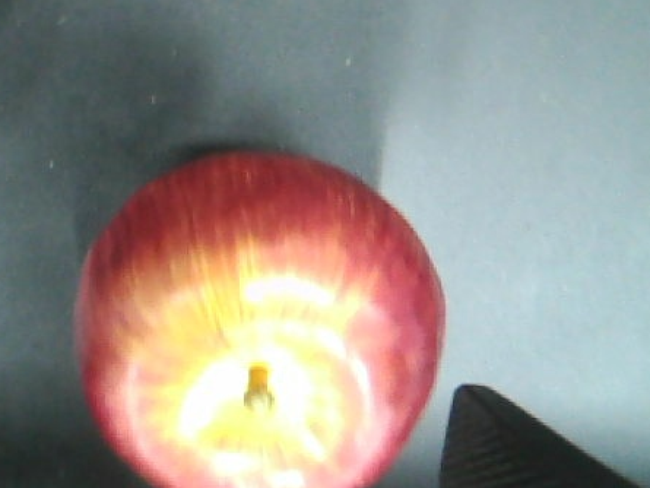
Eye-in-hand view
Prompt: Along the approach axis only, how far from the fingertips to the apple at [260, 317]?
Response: Something like 1.7 centimeters.

